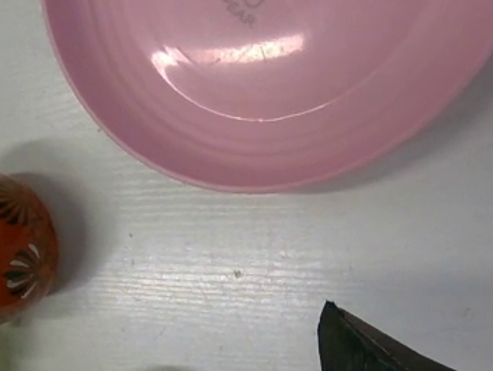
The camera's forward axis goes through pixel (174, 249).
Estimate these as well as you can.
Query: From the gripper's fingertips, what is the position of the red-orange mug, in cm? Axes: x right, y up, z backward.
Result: (-7.7, 2.4, -11.8)
